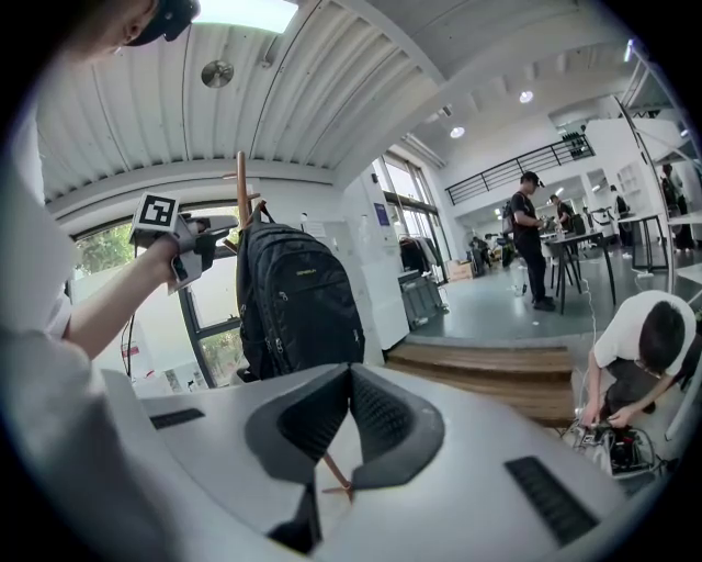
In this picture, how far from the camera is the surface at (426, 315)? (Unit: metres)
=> About 2.5m
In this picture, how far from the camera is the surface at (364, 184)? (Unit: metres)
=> About 2.9m
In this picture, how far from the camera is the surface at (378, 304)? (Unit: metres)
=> About 1.9m
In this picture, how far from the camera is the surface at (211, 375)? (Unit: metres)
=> About 1.4m
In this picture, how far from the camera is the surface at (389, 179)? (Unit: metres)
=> About 3.9m
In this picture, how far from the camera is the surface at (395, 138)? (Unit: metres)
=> About 1.5m
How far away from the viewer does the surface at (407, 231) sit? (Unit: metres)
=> About 4.0m
